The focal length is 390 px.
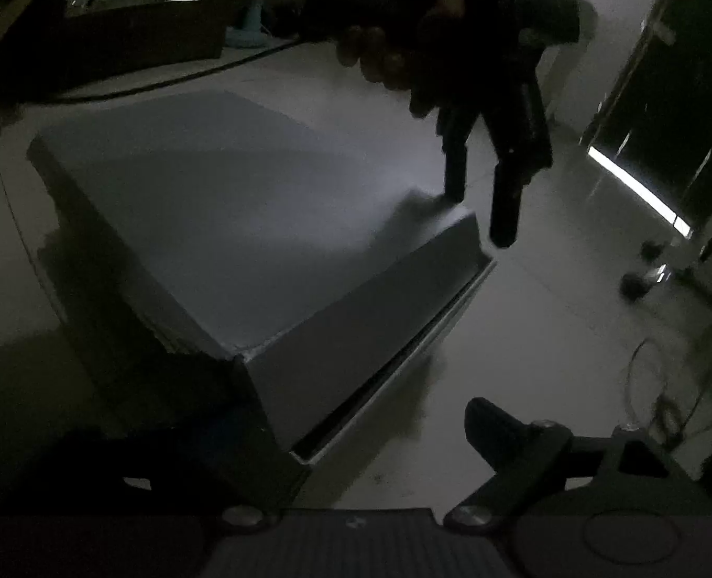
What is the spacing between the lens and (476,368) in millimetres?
377

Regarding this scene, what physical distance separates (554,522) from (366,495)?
0.24m

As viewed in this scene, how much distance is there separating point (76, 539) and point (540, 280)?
0.60 meters

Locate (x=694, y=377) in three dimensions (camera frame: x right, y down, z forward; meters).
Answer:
(0.652, 0.156, 0.529)

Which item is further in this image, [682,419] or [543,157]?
[682,419]

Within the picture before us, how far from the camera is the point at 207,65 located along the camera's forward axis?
2.678ft

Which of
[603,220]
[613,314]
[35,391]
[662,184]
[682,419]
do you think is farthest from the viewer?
[662,184]

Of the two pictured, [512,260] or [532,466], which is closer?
[532,466]

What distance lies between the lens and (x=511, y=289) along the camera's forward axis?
49.6 centimetres

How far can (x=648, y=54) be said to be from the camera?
4.218 ft

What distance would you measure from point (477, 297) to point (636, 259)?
663mm

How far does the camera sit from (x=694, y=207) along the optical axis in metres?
1.45

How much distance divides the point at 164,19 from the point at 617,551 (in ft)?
3.68

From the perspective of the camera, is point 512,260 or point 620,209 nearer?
point 512,260

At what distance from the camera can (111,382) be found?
256mm

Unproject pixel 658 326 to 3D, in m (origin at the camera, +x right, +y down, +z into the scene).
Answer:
(0.593, 0.063, 0.599)

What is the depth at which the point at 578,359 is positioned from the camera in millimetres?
440

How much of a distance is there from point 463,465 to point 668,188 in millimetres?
2079

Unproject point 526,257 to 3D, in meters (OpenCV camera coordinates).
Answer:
(0.265, -0.052, 0.570)

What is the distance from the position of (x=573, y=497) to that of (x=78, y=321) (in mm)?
362

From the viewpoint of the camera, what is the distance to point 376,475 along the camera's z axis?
27.1 centimetres

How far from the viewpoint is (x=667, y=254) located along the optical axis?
979mm

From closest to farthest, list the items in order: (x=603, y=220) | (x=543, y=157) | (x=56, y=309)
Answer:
(x=543, y=157), (x=56, y=309), (x=603, y=220)
